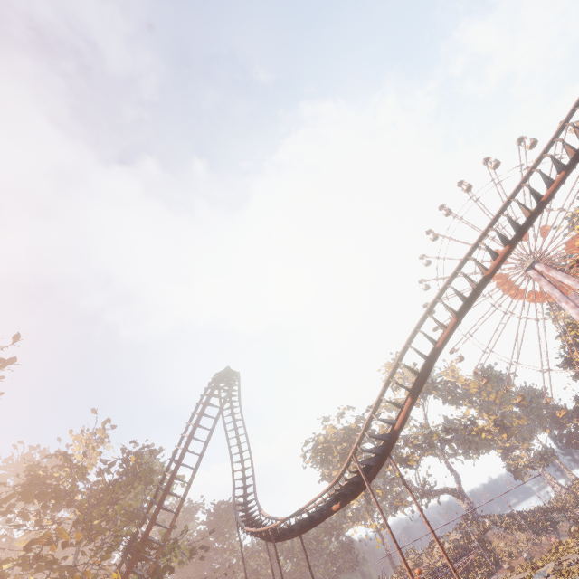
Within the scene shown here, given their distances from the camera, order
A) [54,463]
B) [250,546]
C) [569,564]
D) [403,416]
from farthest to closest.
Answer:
1. [250,546]
2. [54,463]
3. [569,564]
4. [403,416]

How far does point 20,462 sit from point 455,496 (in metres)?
80.0

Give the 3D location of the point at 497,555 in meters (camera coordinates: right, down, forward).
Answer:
(25.73, 32.90, 35.88)

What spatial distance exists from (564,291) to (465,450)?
43418mm

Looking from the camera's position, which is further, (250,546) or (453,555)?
(250,546)

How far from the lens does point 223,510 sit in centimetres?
6669

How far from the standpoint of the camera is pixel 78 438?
87.0 ft

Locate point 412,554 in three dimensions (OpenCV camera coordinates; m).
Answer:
(20.89, 44.76, 48.97)

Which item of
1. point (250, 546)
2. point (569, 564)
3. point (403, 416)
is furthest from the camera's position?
point (250, 546)

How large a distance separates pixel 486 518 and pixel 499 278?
3866cm

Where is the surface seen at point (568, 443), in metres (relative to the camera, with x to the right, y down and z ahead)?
(58.93, 32.57, 61.12)

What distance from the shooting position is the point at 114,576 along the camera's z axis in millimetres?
17781

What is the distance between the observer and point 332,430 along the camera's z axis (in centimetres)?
4903

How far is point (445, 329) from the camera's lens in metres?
14.6

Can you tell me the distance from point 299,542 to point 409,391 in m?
75.5

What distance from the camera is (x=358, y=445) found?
1454 centimetres

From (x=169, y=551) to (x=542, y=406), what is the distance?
9310 cm

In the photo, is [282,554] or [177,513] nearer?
[177,513]

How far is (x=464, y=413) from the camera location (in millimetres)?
71562

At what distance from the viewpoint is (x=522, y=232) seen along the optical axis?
47.2ft

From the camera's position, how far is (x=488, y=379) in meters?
52.0

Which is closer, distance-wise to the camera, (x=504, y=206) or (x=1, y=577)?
(x=504, y=206)

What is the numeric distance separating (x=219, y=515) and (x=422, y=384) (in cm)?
7421
